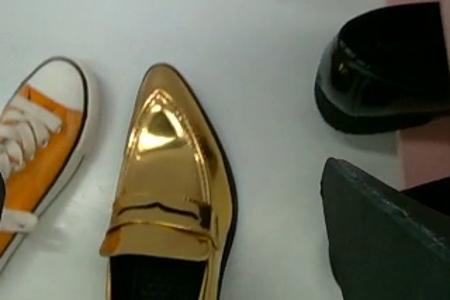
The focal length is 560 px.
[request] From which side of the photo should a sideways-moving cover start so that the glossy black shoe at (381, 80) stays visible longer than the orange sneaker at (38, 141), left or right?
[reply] Left.
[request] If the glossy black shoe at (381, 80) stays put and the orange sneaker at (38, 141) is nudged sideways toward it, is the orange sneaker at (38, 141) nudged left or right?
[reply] Right.
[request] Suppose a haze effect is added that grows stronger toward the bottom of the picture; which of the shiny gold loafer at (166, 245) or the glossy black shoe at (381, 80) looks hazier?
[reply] The shiny gold loafer.
